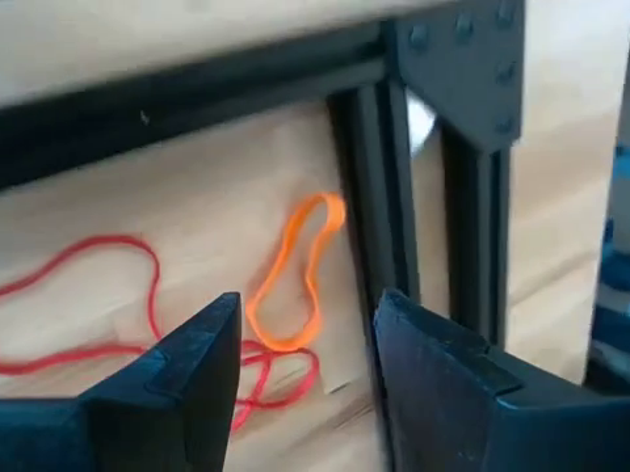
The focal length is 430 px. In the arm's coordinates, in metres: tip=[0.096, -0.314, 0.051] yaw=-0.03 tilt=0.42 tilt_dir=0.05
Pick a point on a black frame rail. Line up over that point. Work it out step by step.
Black frame rail: pixel (442, 51)
Spot straight below the gripper: (239, 239)
Offset right in the image ≈ 0.069 m
Offset up in the image ≈ 0.066 m
Image right, in the arm's axes = (cos(yaw), sin(yaw)) = (cos(-0.03), sin(-0.03)) = (1.000, -0.030)
Image up, in the arm's axes = (-sin(yaw), cos(yaw)) = (0.030, 1.000)
Move = offset right × image right + offset up × image up = 0.069 × (1.000, -0.030) + 0.066 × (0.030, 1.000) = (0.071, 0.064) m
Goal = tip + move = (0.096, -0.314) + (0.071, 0.064) = (0.167, -0.250) m
Distance to move = √(0.071² + 0.064²) = 0.096 m
Lined up before the move (within 0.02 m)? 0.096 ≥ 0.02, so no
